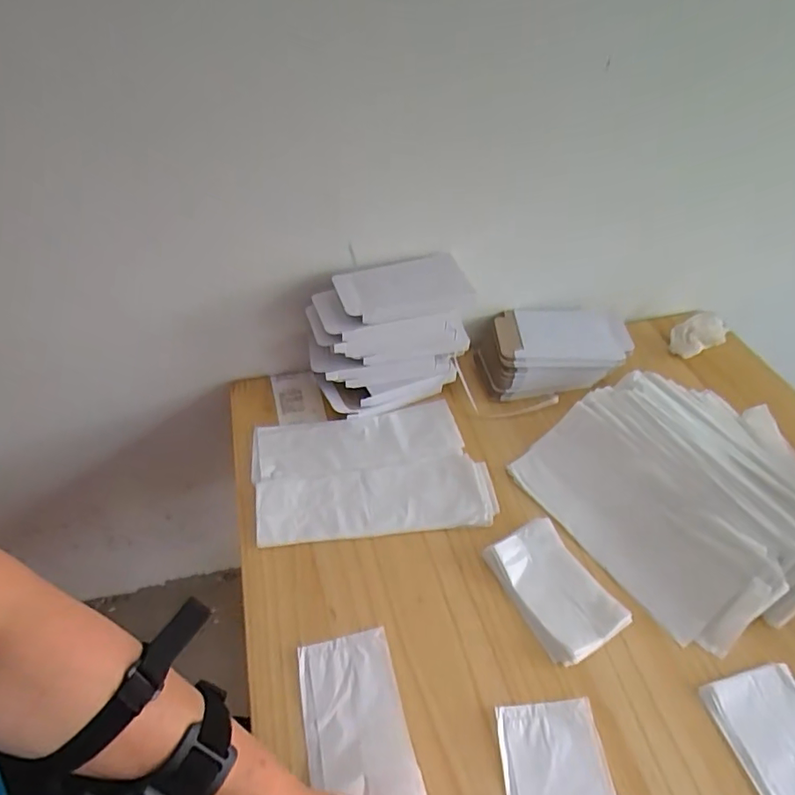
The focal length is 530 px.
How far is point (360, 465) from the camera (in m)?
0.62
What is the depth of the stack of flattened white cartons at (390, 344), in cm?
68.3
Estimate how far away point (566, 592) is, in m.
0.53
